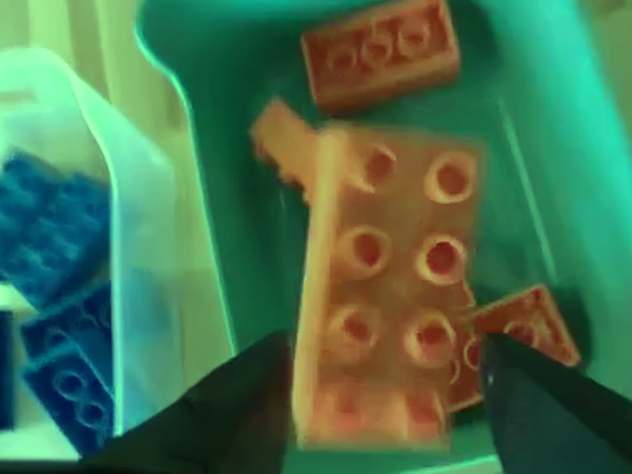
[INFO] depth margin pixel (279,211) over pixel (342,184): 14.0cm
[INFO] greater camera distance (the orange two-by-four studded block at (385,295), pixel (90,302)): Pixel (90,302)
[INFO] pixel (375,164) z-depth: 11.2cm
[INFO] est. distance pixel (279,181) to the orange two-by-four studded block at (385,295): 15.1cm
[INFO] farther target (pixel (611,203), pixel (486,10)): Pixel (486,10)
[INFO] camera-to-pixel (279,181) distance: 25.4cm
